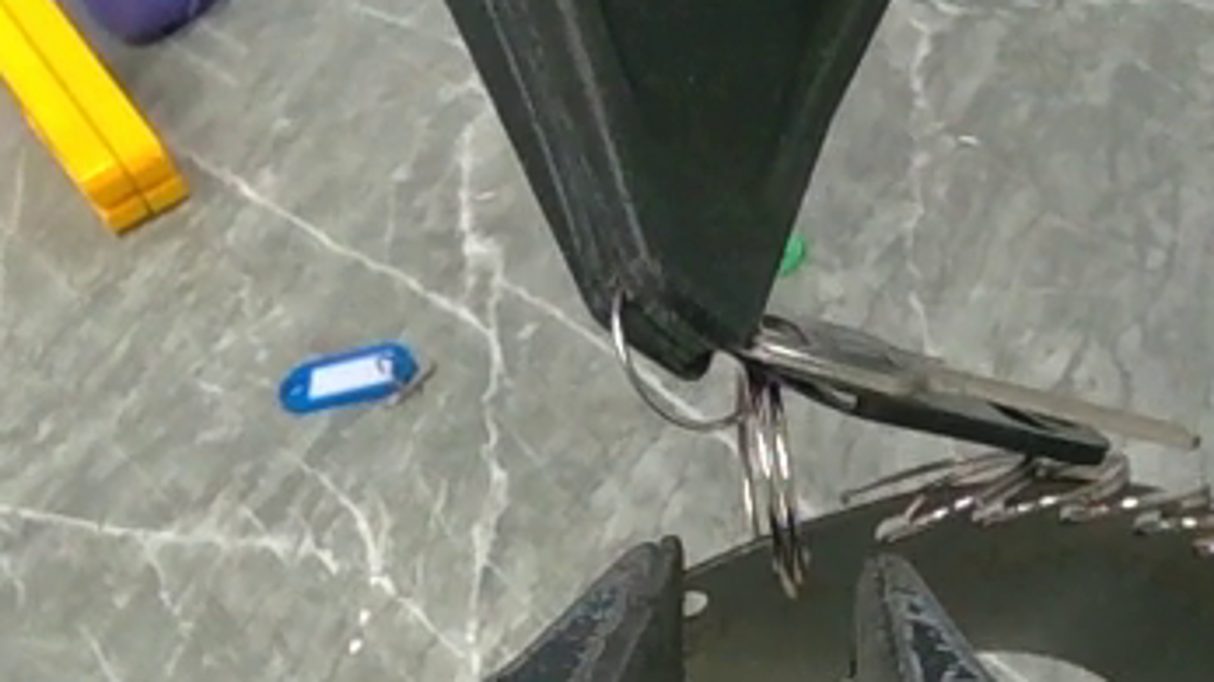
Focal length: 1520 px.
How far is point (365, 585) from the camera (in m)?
0.461
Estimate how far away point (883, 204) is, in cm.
54.5
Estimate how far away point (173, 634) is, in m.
0.458
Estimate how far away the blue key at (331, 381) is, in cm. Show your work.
Physical span ≈ 4.9 cm
Opposite edges: (282, 392), (420, 364)
Span in pixels = √((420 − 282)² + (392 − 364)²) = 141 px
Distance = focal length × physical span / span in pixels = 1520 × 4.9 / 141 = 52.8 cm
